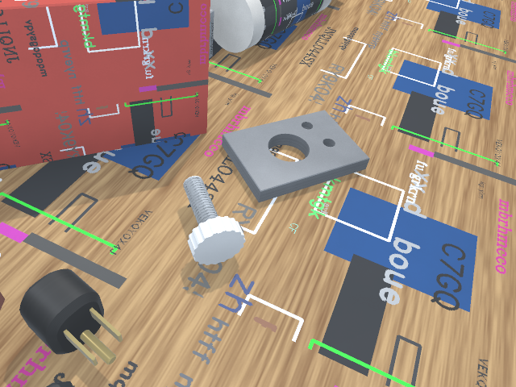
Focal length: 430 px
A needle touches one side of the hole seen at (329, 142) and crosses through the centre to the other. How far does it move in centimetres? 0.9 centimetres
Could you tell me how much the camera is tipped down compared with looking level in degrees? 47°
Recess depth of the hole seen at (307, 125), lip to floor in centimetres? 0.5 centimetres
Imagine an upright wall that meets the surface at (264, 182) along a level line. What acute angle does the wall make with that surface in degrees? 90°
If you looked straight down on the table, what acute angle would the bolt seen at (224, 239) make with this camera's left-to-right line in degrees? 68°
